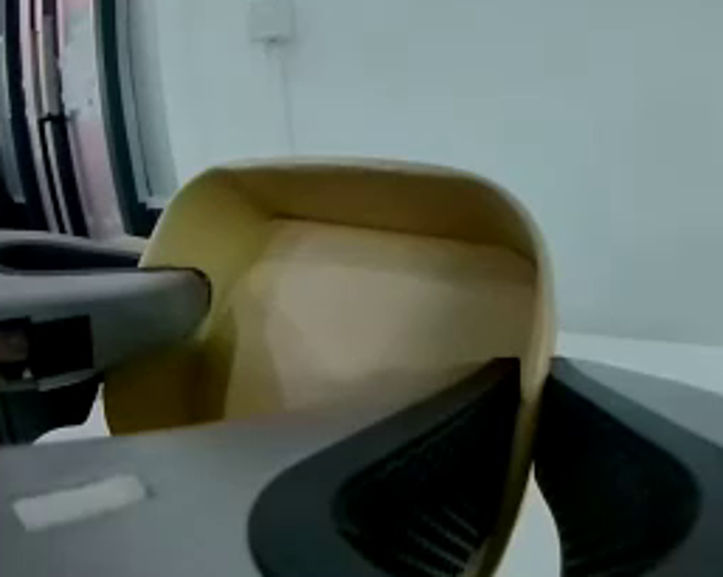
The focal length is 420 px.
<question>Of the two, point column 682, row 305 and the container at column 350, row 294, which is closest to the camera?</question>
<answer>container at column 350, row 294</answer>
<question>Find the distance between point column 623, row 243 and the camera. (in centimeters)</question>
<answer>51.9</answer>
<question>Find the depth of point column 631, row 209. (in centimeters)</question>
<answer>49.1</answer>
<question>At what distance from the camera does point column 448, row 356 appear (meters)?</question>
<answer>0.145</answer>
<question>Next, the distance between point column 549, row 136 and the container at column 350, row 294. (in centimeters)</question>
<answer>47.0</answer>
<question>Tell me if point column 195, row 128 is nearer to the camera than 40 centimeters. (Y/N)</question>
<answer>N.</answer>
